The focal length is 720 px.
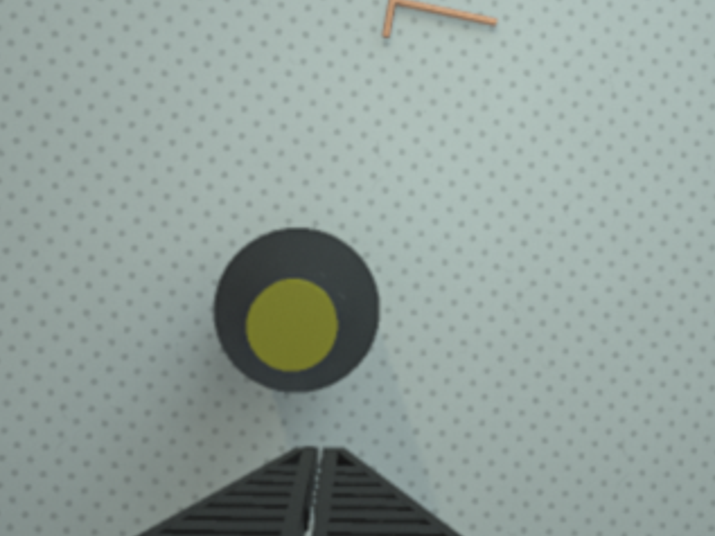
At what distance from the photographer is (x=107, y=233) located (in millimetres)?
408

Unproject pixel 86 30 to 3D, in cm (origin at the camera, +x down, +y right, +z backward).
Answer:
(-13.3, -15.1, -40.3)

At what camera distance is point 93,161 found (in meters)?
0.41

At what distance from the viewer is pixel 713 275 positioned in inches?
16.77

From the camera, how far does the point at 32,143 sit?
0.40 m

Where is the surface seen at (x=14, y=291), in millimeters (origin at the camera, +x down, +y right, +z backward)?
(13, -191, -407)

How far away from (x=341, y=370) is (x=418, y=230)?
0.15 m

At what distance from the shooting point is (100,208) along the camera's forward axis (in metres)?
0.41

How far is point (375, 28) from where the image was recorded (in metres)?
0.41

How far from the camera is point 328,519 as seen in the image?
12.6 centimetres

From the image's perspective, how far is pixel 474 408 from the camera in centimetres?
42.2
